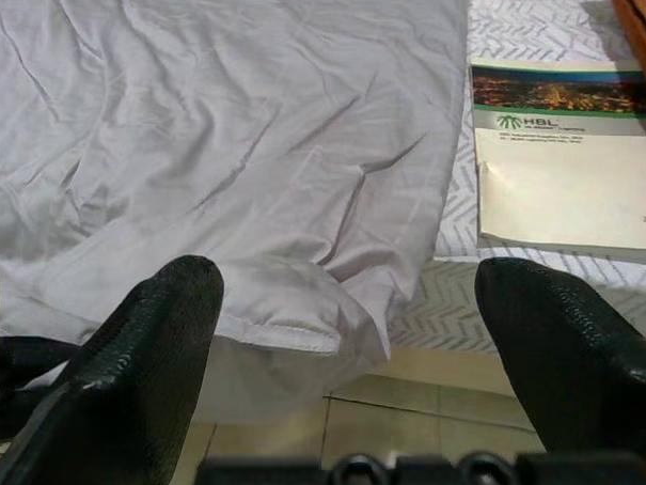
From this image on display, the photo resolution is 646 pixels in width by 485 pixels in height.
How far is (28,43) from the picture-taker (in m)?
0.620

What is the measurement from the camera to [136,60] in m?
0.557

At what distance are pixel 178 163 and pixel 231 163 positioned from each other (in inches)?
2.00

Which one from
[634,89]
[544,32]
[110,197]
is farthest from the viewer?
[544,32]

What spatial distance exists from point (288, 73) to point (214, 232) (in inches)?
8.05

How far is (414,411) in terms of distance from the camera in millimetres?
743

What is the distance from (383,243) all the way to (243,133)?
176 mm

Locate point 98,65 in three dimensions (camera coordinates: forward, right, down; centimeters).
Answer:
(56.3, -29.5, -23.2)

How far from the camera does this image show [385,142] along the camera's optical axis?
0.468 meters

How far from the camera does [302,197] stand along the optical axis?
43.0 centimetres

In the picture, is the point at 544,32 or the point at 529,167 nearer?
the point at 529,167

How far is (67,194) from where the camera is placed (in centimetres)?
40.6

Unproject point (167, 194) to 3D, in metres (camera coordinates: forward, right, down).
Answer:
(0.402, -0.146, -0.044)

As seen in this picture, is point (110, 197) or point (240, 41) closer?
point (110, 197)

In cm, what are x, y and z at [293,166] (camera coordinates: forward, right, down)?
(43.3, -3.0, -7.6)

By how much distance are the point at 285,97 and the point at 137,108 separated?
0.508 feet

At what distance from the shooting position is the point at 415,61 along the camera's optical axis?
525mm

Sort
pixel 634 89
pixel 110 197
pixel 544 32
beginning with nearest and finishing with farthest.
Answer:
pixel 110 197 → pixel 634 89 → pixel 544 32

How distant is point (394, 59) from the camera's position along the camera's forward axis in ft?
1.737

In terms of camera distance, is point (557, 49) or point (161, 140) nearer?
point (161, 140)

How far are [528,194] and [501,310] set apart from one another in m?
0.366

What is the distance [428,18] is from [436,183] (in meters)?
0.309

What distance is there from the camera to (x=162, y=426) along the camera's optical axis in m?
0.069
